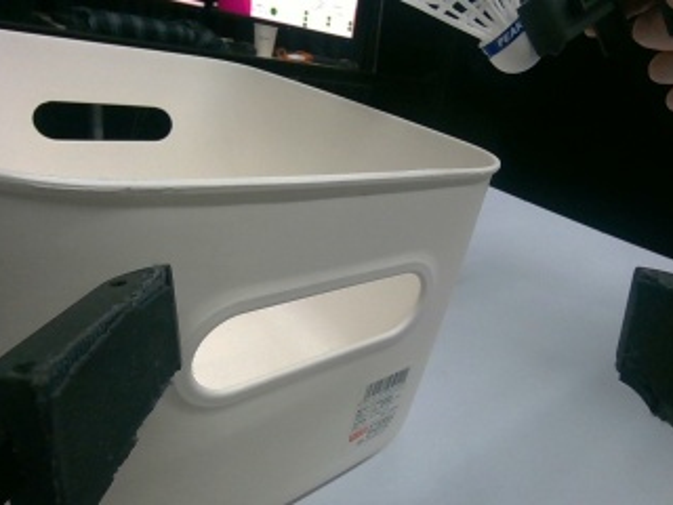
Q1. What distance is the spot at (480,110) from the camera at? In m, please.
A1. About 1.285 m

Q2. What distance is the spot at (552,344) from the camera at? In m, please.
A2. About 0.342 m

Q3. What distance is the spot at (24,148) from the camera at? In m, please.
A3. About 0.292 m

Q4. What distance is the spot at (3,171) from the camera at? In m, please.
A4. About 0.090 m

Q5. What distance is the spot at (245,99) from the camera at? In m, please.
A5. About 0.337 m

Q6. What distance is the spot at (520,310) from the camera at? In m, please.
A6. About 0.382 m

